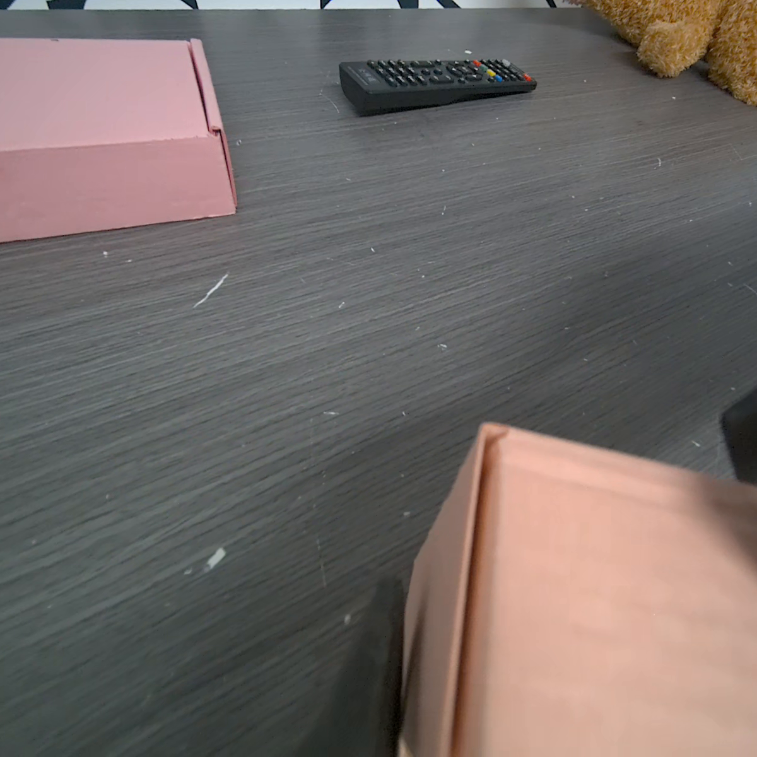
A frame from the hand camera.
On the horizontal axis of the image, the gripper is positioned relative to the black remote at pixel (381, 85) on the right.
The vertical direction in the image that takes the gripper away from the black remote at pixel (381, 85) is down.
